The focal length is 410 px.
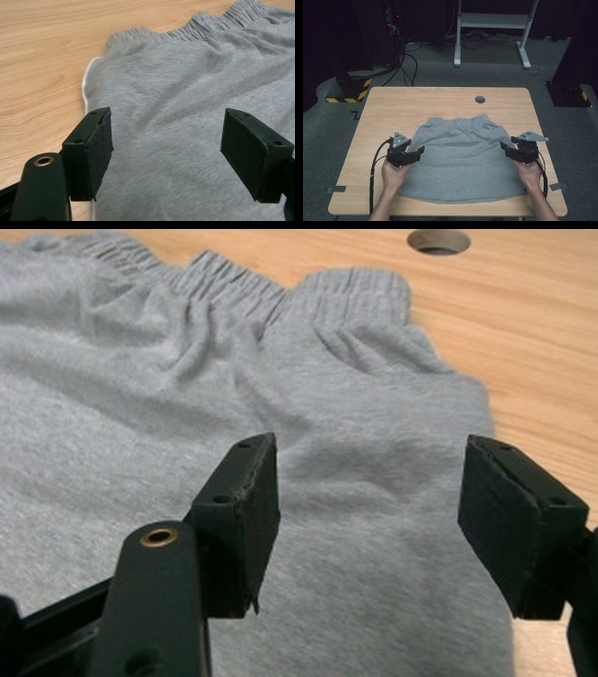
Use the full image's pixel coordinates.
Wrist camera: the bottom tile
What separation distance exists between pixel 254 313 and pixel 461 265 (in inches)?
6.29

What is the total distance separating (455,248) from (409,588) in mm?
279

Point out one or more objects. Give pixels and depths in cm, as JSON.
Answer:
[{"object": "cloth", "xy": [129, 416], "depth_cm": 21.9}]

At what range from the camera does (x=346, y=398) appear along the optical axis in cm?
19.2

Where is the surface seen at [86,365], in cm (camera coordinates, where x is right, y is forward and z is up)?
(-11.5, 23.3, 4.8)

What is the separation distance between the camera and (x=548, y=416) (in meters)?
0.20

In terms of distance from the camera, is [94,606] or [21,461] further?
[21,461]

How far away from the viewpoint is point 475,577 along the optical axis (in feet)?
0.43

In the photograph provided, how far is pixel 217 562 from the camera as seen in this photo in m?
0.07

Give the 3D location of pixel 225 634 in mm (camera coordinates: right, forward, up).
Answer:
(-26, 151, -67)

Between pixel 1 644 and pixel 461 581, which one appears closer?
pixel 1 644

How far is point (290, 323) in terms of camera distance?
0.765ft

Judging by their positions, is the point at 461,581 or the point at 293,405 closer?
the point at 461,581

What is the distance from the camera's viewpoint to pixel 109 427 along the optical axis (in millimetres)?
219

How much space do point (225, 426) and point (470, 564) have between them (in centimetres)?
12.4

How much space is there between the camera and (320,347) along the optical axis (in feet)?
0.71

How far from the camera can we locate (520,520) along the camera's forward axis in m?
0.07

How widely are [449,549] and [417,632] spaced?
3.1 centimetres
